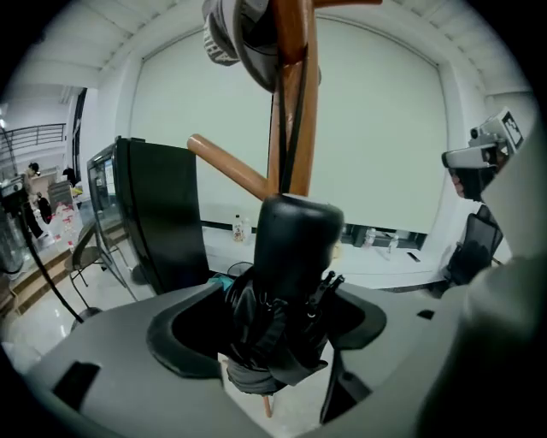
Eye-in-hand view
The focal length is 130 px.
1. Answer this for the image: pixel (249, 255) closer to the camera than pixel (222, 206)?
yep
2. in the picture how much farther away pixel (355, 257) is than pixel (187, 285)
approximately 34.9 cm
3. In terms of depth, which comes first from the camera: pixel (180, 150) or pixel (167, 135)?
pixel (180, 150)
